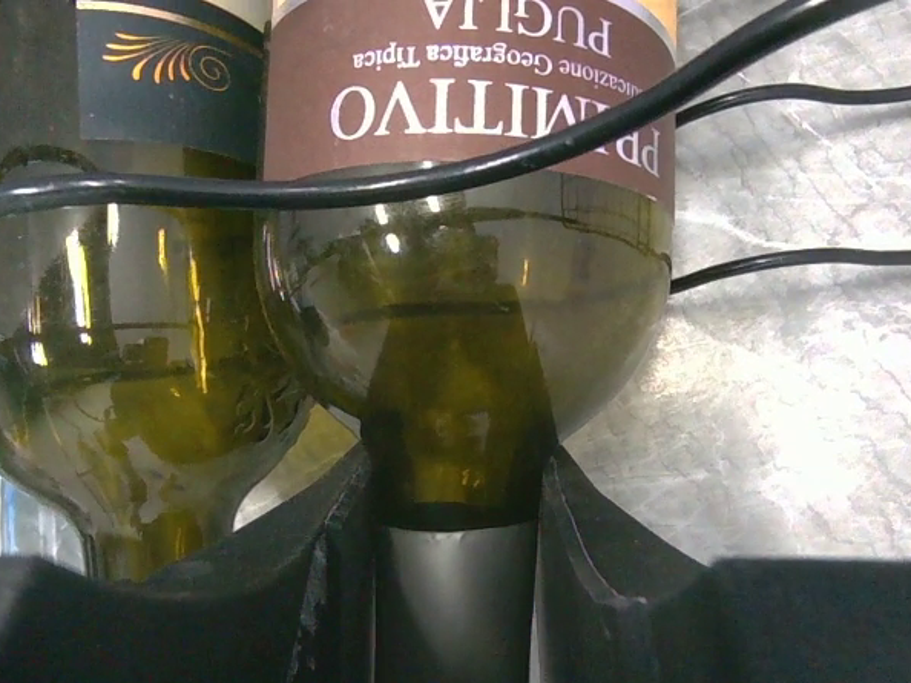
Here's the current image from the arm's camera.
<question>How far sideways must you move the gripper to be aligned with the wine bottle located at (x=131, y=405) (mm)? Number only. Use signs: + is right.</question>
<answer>-60</answer>
